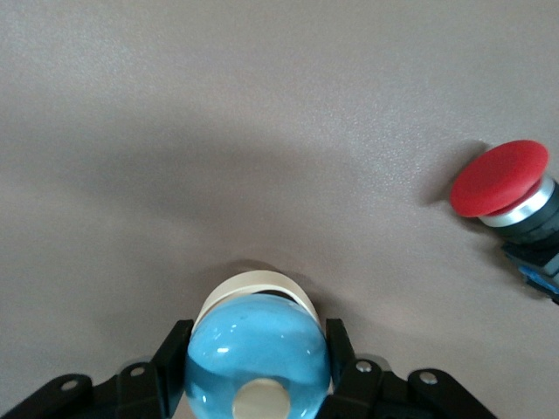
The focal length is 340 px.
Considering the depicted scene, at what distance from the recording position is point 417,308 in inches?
6.38

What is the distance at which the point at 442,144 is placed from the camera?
0.15 meters

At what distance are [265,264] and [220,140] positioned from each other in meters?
0.06

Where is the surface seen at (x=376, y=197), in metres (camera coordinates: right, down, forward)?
(0.043, -0.006, 0.154)

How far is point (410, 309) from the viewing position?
162 mm

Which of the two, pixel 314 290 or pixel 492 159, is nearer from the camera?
pixel 492 159

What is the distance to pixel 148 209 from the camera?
0.16 metres

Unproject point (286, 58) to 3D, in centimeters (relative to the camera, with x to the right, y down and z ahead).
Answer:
(0.2, -6.6, 14.6)

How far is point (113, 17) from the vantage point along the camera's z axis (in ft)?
0.48

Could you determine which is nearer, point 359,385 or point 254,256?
point 359,385

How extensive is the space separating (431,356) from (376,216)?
77 mm

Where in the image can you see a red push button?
[500, 180]

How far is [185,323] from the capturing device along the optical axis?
152 mm

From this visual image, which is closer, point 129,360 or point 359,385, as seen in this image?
point 359,385

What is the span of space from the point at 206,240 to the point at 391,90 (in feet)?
0.35

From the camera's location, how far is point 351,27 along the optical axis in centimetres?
14.3

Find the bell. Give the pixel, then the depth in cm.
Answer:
(254, 366), 12.1 cm

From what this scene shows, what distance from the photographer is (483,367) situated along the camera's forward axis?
0.17 m

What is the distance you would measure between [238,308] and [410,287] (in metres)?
0.08
